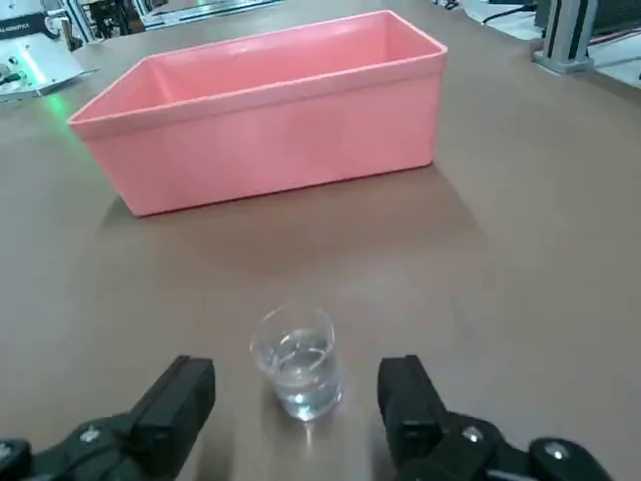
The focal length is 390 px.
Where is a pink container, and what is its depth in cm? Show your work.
Pixel: (271, 150)
Opposite edges: (85, 145), (441, 81)
Size in pixels = √((441 - 85)² + (145 - 81)²) = 362 px
Physical size ≈ 30.2 cm
Distance from the camera = focal length × physical size / size in pixels = 390 × 30.2 / 362 = 32.5 cm
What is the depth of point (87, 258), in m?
0.343
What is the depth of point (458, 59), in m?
0.624
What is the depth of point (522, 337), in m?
0.214
